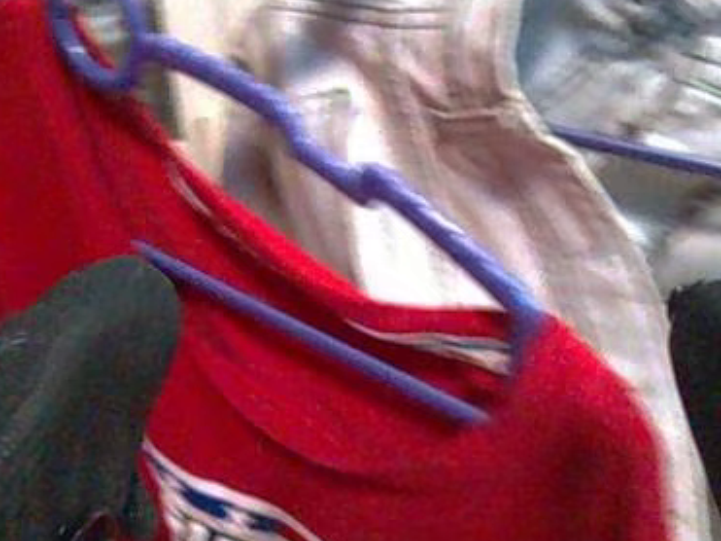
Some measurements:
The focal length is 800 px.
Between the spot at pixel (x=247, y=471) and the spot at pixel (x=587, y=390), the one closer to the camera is the spot at pixel (x=587, y=390).
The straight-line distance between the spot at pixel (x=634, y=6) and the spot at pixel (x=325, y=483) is 196 mm.
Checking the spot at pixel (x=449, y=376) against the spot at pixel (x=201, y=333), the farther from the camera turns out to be the spot at pixel (x=201, y=333).
